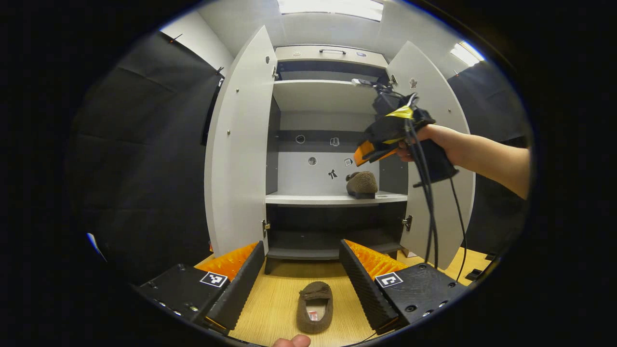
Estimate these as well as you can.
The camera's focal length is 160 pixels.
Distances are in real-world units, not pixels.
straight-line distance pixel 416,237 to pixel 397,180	27.3 cm
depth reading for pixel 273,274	43.3 cm
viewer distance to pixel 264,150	46.7 cm
